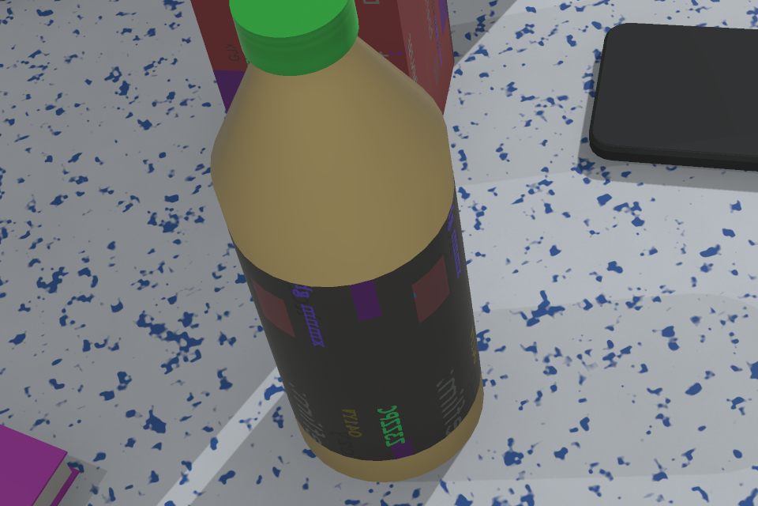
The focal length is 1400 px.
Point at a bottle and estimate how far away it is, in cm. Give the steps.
Pixel: (350, 241)
Edges: (236, 251), (459, 219)
Span in pixels = √((459 − 236)² + (251 − 219)²) = 225 px
Real span ≈ 6.4 cm
Distance from the camera = focal length × real span / span in pixels = 1400 × 6.4 / 225 = 39.8 cm
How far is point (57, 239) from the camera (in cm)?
55.3
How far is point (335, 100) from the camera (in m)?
0.350
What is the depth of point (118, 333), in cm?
52.2
